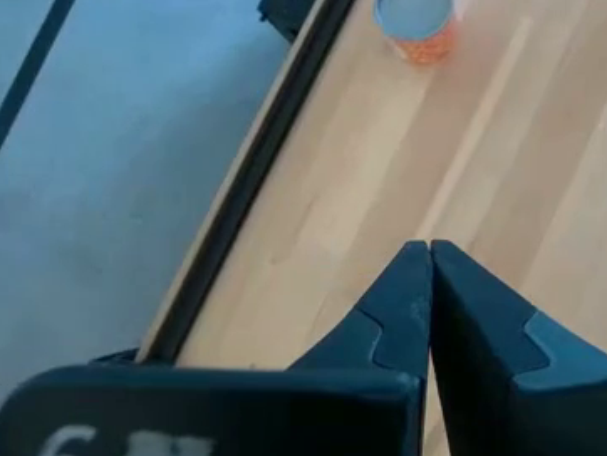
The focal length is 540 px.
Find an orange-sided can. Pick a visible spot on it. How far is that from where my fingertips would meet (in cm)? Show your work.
Where the fingertips would meet: pixel (425, 264), depth ≈ 11.0 cm
Orange-sided can: pixel (413, 4), depth ≈ 44.0 cm
Ahead = object depth - fingertip depth = 44.0 - 11.0 = 33.0 cm
Right of the fingertips ≈ 2.1 cm
Down from the fingertips ≈ -15.3 cm
Straight-line distance = sqrt(ahead^2 + right^2 + down^2) = sqrt(33.0^2 + 2.1^2 + (-15.3)^2) = 36.4 cm
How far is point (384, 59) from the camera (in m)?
0.495
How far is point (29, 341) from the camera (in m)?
1.490
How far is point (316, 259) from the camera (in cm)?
47.9
